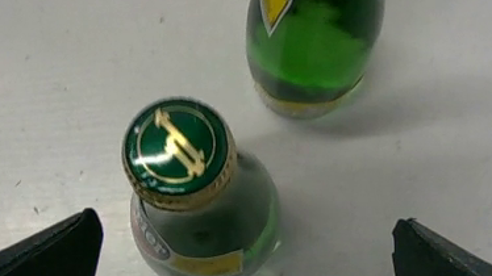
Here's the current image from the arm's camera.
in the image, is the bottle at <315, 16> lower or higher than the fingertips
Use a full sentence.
The bottle at <315, 16> is higher in the image.
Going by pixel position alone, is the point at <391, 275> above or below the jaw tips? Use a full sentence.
In the image, the point at <391, 275> is below the jaw tips.
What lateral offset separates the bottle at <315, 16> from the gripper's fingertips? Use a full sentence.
The lateral shift required before the jaws line up with the bottle at <315, 16> is 25 mm to the right.
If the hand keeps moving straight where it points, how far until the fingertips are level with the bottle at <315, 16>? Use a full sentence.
The bottle at <315, 16> lies ahead of the gripper tips, along the gripper axis, by 103 mm.
